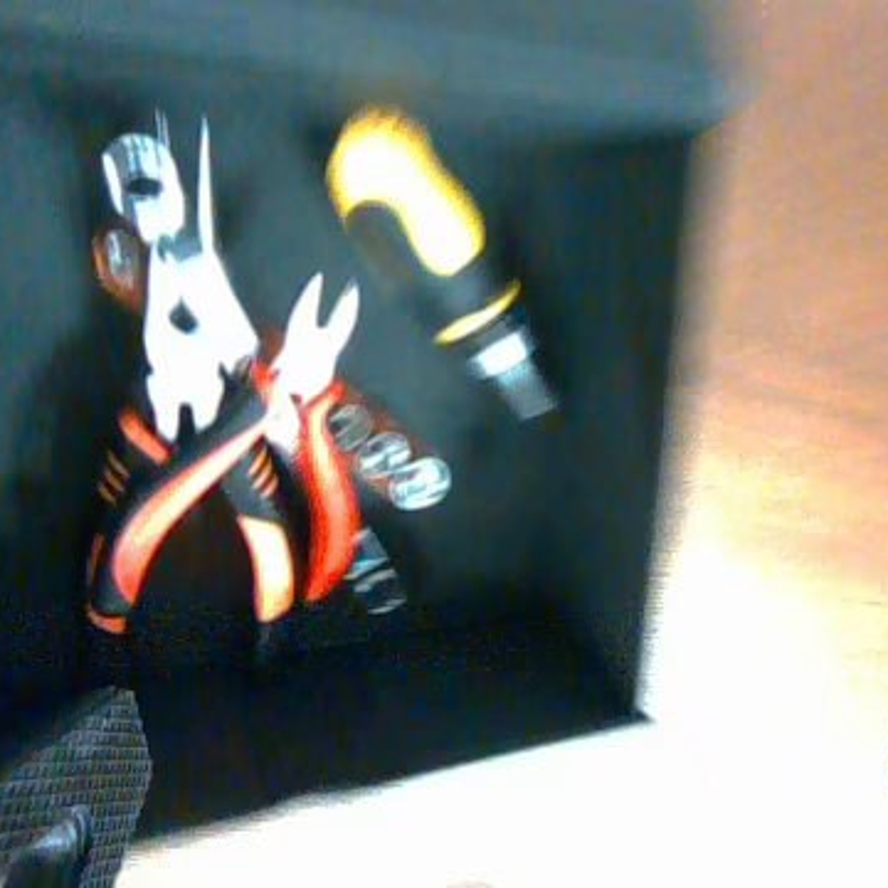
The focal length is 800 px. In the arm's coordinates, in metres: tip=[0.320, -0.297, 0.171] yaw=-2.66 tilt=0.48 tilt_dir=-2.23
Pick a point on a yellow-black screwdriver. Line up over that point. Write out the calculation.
Yellow-black screwdriver: at (403, 201)
Where the gripper would land: (298, 437)
Gap right in the picture ≈ 0.033 m
Gap up in the picture ≈ 0.064 m
Picture right, in the arm's axes = (cos(yaw), sin(yaw)) = (cos(-2.66), sin(-2.66)) = (-0.886, -0.463)
Picture up, in the arm's axes = (-sin(yaw), cos(yaw)) = (0.463, -0.886)
Move = gap right × picture right + gap up × picture up = 0.033 × (-0.886, -0.463) + 0.064 × (0.463, -0.886) = (0.000, -0.072) m
Goal = tip + move = (0.320, -0.297) + (0.000, -0.072) = (0.320, -0.369) m
Length of the move = √(0.000² + (-0.072)²) = 0.072 m
Lined up before moving (within 0.02 m)? 0.072 ≥ 0.02, so no
